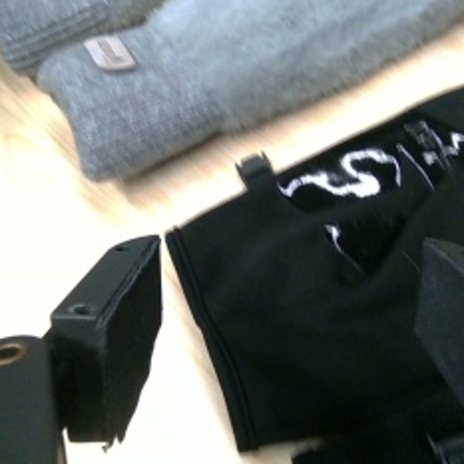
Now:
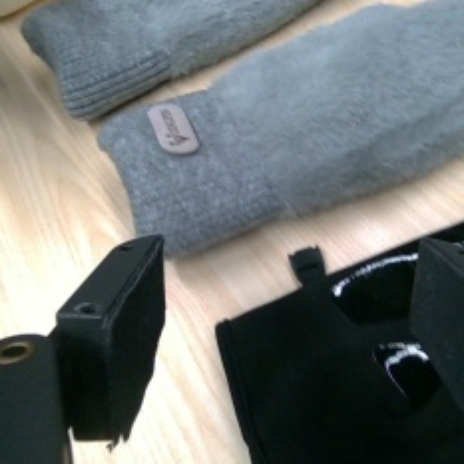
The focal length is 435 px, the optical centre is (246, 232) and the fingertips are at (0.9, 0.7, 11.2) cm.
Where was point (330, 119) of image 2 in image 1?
[261, 23]
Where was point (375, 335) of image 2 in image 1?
[326, 219]
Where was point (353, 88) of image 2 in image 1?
out of view
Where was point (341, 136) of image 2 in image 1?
[273, 37]
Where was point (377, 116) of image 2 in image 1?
[306, 18]
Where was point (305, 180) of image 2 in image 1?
[243, 83]
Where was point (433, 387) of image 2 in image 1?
[384, 252]
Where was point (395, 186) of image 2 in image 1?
[334, 92]
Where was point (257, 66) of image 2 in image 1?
out of view
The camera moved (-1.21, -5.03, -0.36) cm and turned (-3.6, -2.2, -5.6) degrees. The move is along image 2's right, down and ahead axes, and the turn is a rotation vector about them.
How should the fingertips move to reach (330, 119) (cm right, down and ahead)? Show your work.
Same point in image 1: (261, 23)
Lens distortion: small
With the camera's turn undone = (261, 23) rotated by (3.6, 2.2, 5.6) degrees = (301, -9)
Parallax in y = -9 - 119 = -128 px
Pixels from centre = -9 - 232 = -241 px
Depth = (focal length · move down - pixels from centre · move ahead) / parallax = (435 · (-5.03) - (-241) · (-0.36)) / (-128) = (-2188.05 - 86.76) / (-128) = -2274.81 / (-128) = 17.8 cm
Right of the camera = (x - centre x) · depth / focal length = (330 - 246) · 17.8 / 435 = 3.4 cm
Down from the camera = (y - centre y) · depth / focal length = (119 - 232) · 17.8 / 435 = -4.6 cm
Offset = (right, down, depth) - fingertips = (3.4, -4.6, 17.8) - (0.9, 0.7, 11.2) = (2.5, -5.3, 6.6) cm
Between the fingers? no
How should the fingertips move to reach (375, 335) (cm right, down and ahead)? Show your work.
Same point in image 1: (326, 219)
Lens distortion: small
With the camera's turn undone = (326, 219) rotated by (3.6, 2.2, 5.6) degrees = (346, 200)
Parallax in y = 200 - 335 = -135 px
Pixels from centre = 200 - 232 = -32 px
Depth = (focal length · move down - pixels from centre · move ahead) / parallax = (435 · (-5.03) - (-32) · (-0.36)) / (-135) = (-2188.05 - 11.52) / (-135) = -2199.57 / (-135) = 16.3 cm
Right of the camera = (x - centre x) · depth / focal length = (375 - 246) · 16.3 / 435 = 4.8 cm
Down from the camera = (y - centre y) · depth / focal length = (335 - 232) · 16.3 / 435 = 3.9 cm
Offset = (right, down, depth) - fingertips = (4.8, 3.9, 16.3) - (0.9, 0.7, 11.2) = (3.9, 3.2, 5.1) cm
Between the fingers? no
